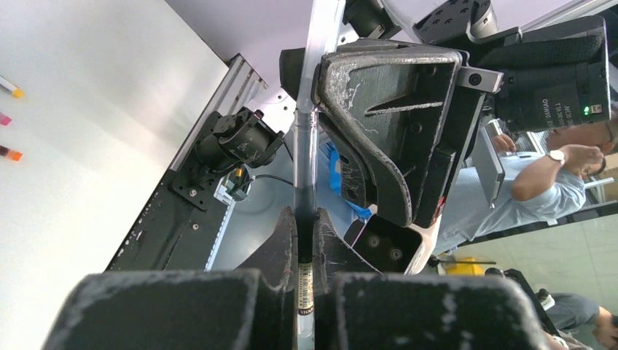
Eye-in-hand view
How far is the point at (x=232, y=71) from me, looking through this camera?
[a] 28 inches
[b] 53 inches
[a]
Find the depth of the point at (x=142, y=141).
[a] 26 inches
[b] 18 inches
[b]
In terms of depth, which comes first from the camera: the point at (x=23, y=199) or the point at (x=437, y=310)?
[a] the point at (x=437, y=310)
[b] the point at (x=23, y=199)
[a]
